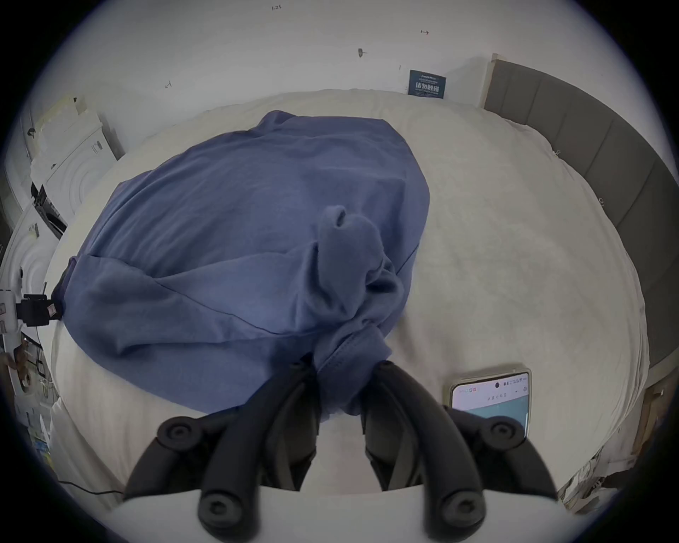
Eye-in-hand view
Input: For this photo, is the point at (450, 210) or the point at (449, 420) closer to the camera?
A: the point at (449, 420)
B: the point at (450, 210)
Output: A
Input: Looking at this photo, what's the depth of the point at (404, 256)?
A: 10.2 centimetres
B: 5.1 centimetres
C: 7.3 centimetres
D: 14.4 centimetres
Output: D
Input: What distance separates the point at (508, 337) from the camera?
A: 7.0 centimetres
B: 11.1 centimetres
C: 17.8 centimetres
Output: B
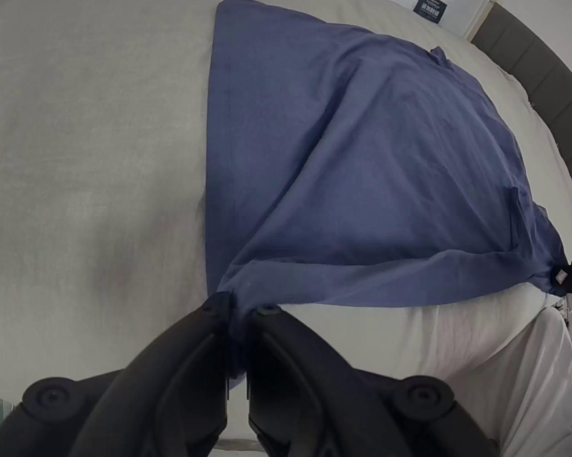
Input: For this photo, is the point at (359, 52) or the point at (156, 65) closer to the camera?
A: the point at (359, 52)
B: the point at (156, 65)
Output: B
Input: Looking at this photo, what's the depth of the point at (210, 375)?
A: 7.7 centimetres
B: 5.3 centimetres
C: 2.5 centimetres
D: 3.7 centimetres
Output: A
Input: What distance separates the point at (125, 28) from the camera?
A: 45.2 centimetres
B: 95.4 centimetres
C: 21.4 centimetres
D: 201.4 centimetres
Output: C
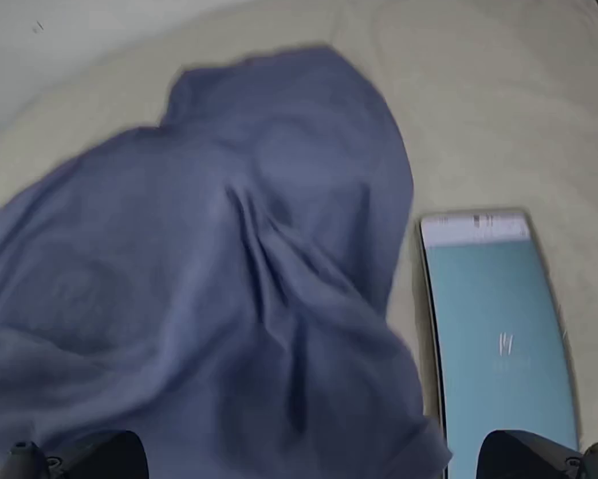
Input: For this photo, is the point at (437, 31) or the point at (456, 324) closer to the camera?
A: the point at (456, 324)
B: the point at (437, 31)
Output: A
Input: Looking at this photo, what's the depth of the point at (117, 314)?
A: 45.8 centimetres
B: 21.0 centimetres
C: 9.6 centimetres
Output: B
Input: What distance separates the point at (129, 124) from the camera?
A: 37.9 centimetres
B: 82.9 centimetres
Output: A
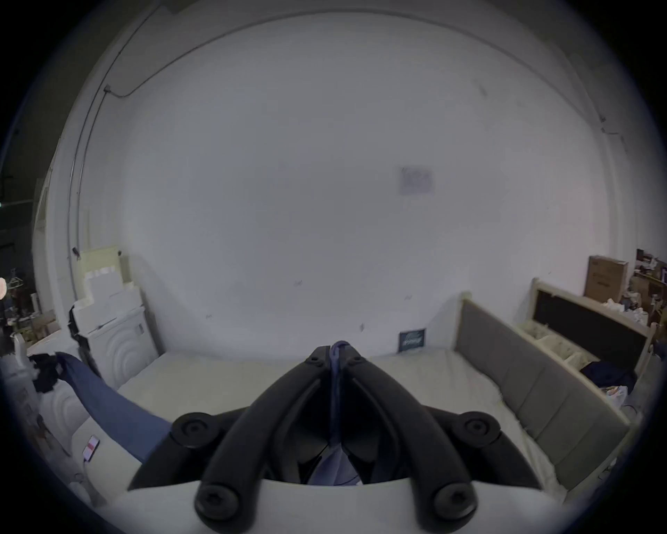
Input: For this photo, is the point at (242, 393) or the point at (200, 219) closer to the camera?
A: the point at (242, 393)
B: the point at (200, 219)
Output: A
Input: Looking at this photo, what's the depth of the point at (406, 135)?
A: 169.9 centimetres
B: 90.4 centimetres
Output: B
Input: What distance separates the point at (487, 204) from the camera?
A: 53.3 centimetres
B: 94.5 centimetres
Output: B
